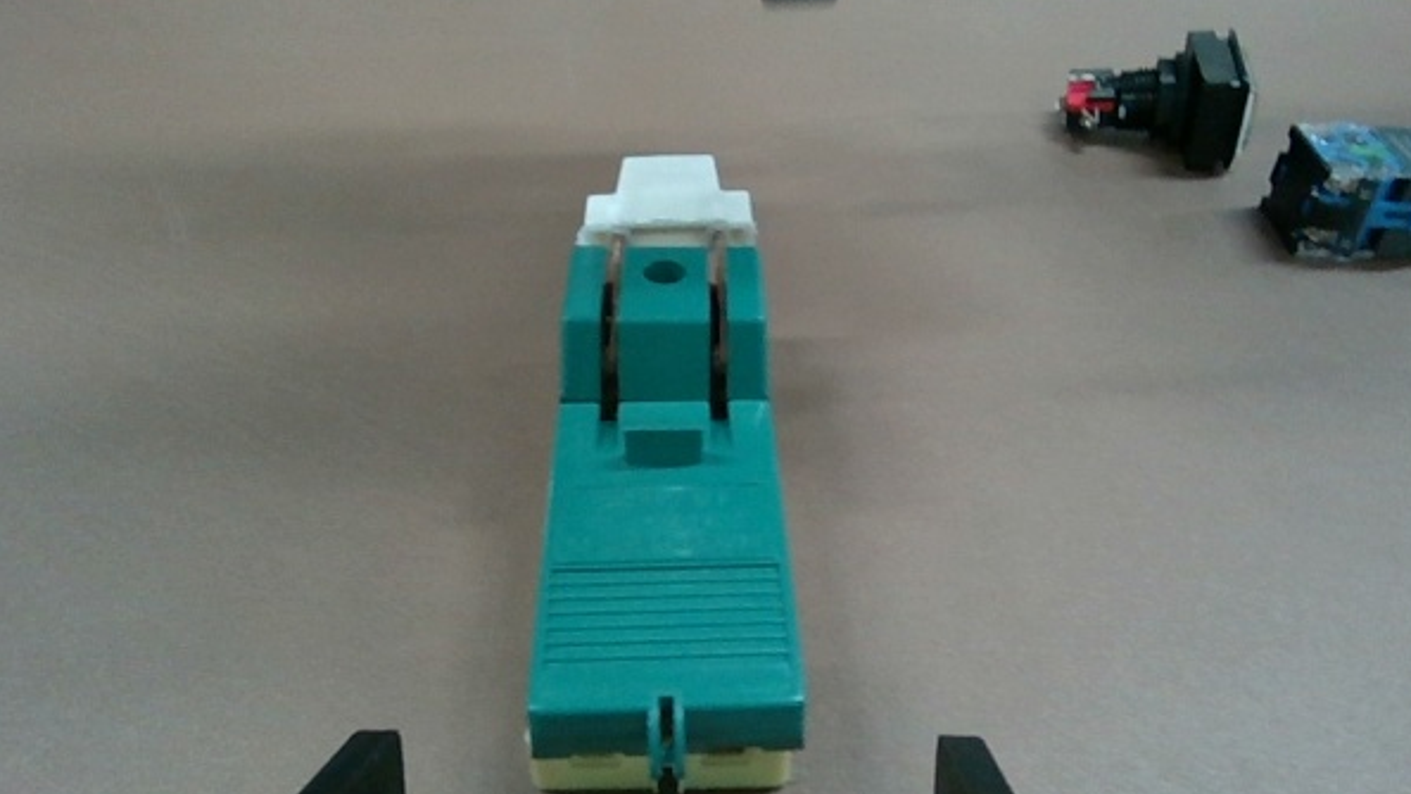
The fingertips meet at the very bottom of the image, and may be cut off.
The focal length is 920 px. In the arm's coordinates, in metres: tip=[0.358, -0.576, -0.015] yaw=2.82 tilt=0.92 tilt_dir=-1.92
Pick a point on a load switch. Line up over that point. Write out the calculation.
Load switch: pixel (666, 547)
Spot straight below the gripper: (669, 788)
Error right in the picture ≈ 0.000 m
Error up in the picture ≈ 0.026 m
Picture right, in the arm's axes = (cos(yaw), sin(yaw)) = (cos(2.82), sin(2.82)) = (-0.949, 0.316)
Picture up, in the arm's axes = (-sin(yaw), cos(yaw)) = (-0.316, -0.949)
Move = error right * picture right + error up * picture up = 0.000 * (-0.949, 0.316) + 0.026 * (-0.316, -0.949) = (-0.008, -0.025) m
Goal = tip + move = (0.358, -0.576) + (-0.008, -0.025) = (0.350, -0.601) m
Length of the move = sqrt((-0.008)^2 + (-0.025)^2) = 0.026 m
Lined up before moving (within 0.02 m)? 0.026 >= 0.02, so no
